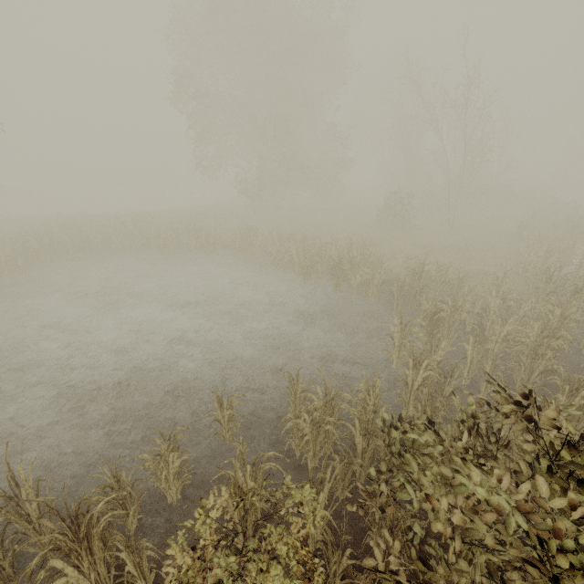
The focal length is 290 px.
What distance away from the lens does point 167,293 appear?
13250mm

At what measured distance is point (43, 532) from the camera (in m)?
4.32

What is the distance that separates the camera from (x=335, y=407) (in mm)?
5496

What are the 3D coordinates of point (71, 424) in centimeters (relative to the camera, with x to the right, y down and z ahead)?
(-510, 307, 676)

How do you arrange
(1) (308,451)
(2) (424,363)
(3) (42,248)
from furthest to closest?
(3) (42,248) → (2) (424,363) → (1) (308,451)

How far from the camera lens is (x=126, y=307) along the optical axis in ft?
39.4

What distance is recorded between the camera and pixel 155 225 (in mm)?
19125

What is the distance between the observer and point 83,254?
1839 cm

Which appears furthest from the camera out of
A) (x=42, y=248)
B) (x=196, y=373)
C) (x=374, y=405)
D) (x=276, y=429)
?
(x=42, y=248)

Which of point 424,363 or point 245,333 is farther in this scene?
point 245,333

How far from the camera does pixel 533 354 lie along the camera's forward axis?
23.9 ft

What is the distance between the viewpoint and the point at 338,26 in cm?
2434

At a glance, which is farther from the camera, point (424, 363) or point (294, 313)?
point (294, 313)

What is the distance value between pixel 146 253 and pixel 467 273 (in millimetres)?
18166

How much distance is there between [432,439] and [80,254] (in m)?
19.3

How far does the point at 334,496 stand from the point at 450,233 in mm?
20633

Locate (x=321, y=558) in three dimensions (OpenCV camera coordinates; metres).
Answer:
(0.45, 4.06, 4.44)

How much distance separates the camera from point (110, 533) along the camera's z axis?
477 centimetres

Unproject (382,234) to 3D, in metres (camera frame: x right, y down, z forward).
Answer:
(6.46, -4.06, 20.78)

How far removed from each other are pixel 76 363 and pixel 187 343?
319 centimetres

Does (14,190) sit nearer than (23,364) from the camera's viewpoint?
No

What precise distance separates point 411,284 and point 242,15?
24.1 meters
